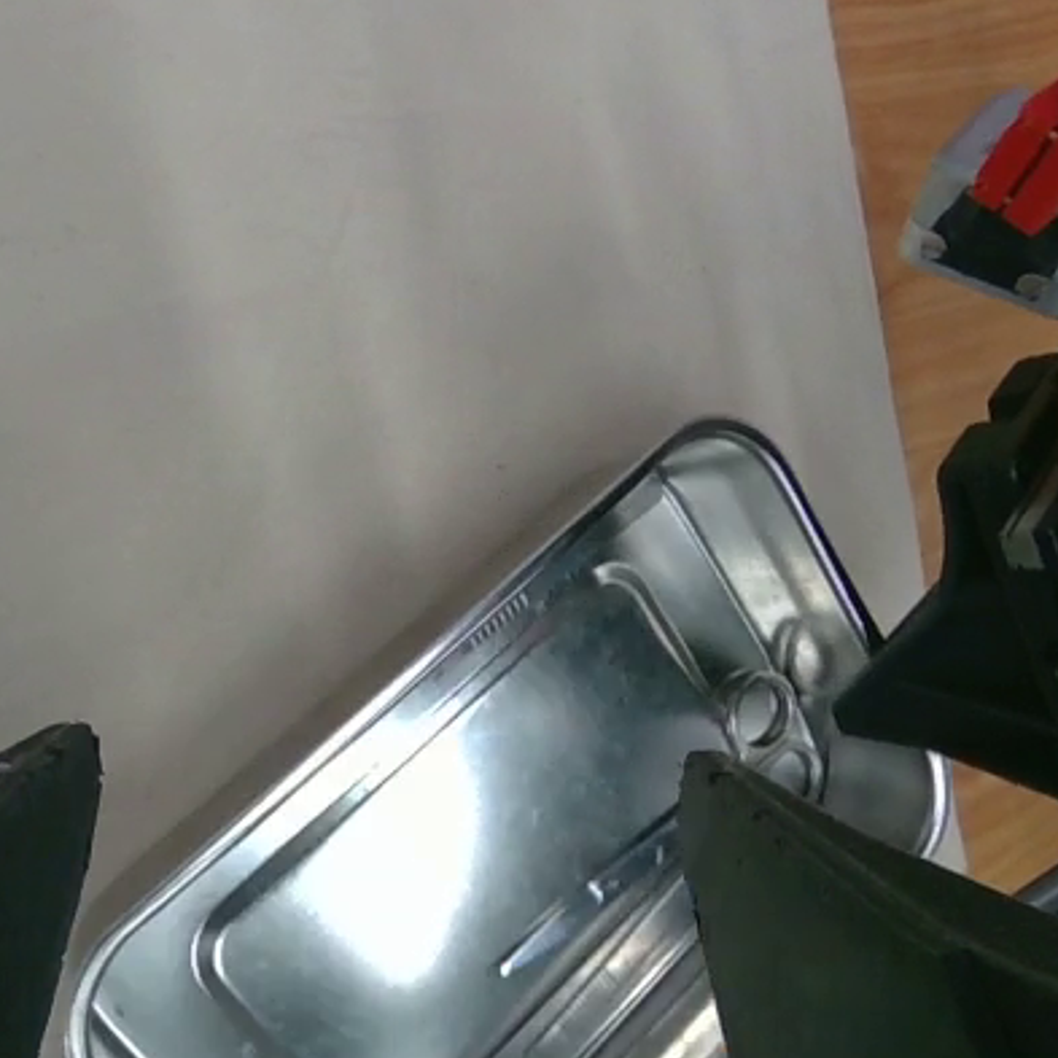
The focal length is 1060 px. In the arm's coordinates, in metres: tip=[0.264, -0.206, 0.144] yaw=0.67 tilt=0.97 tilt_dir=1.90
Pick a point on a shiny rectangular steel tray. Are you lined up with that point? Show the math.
Shiny rectangular steel tray: pixel (405, 1027)
Spot straight below the gripper: (163, 707)
Offset right in the image ≈ 0.073 m
Offset up in the image ≈ -0.093 m
Image right, in the arm's axes = (cos(yaw), sin(yaw)) = (cos(0.67), sin(0.67)) = (0.784, 0.621)
Image up, in the arm's axes = (-sin(yaw), cos(yaw)) = (-0.621, 0.784)
Move = offset right * image right + offset up * image up = 0.073 * (0.784, 0.621) + (-0.093) * (-0.621, 0.784) = (0.115, -0.028) m
Goal = tip + move = (0.264, -0.206) + (0.115, -0.028) = (0.379, -0.234) m
Length of the move = sqrt(0.115^2 + (-0.028)^2) = 0.118 m
Lined up (within 0.02 m)? 0.118 >= 0.02, so no
